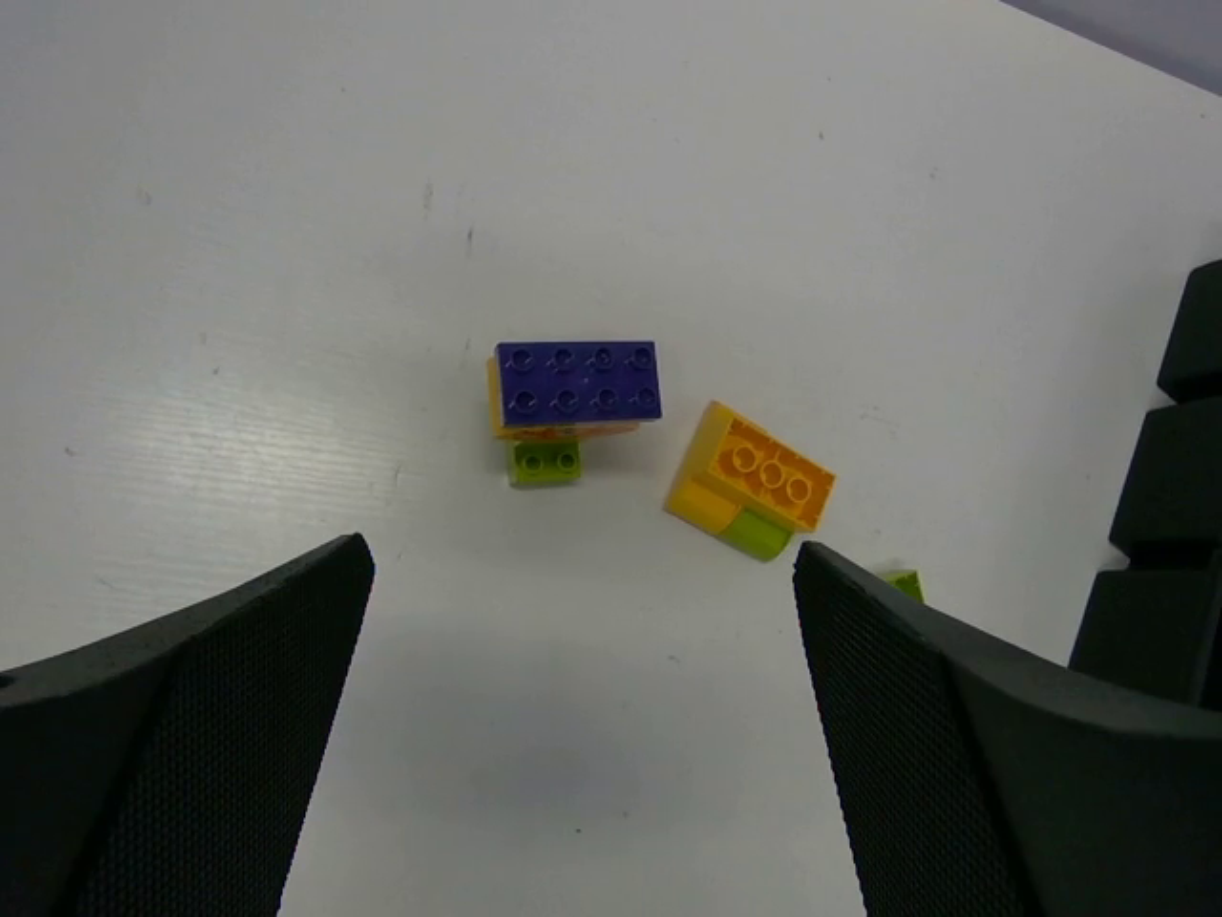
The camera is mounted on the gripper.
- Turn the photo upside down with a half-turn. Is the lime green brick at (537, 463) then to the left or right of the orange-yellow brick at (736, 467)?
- Right.
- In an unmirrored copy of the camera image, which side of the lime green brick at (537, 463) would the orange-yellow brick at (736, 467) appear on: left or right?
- Right.
